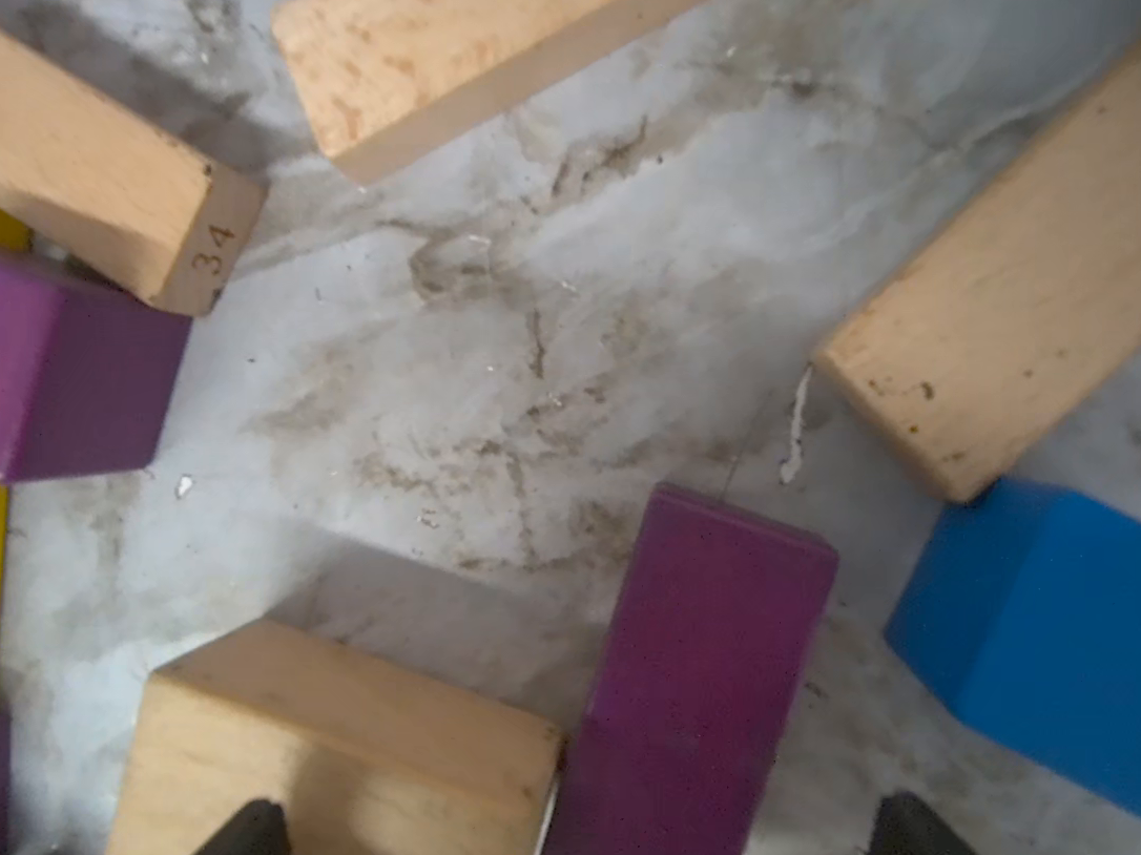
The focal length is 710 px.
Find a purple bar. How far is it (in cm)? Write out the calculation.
Location: (692, 704)
Opposite edges: (594, 681), (778, 742)
Size in pixels = sqrt((778 - 594)^2 + (742 - 681)^2) = 194 px
Physical size: about 2.8 cm
Depth = focal length * physical size / size in pixels = 710 * 2.8 / 194 = 10.2 cm
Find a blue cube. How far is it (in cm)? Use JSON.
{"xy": [1095, 648], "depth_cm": 8.3}
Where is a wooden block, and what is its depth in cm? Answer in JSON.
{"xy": [344, 789], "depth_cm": 9.7}
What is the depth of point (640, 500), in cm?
12.0
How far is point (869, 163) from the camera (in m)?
0.11
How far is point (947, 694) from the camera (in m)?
0.09
